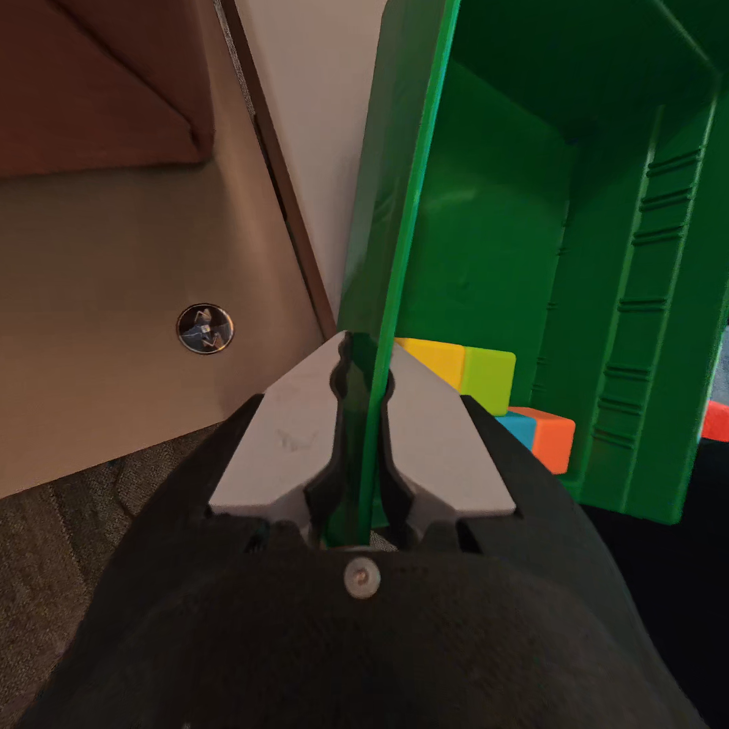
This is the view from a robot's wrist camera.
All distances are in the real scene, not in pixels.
measured distance pixel (x=656, y=595) to pixel (x=541, y=316) = 23 cm.
pixel (x=656, y=595) or pixel (x=497, y=526) in front = Pixel (x=497, y=526).
range to pixel (x=628, y=140) = 22 cm.
pixel (x=541, y=316) z distance from camera = 25 cm.
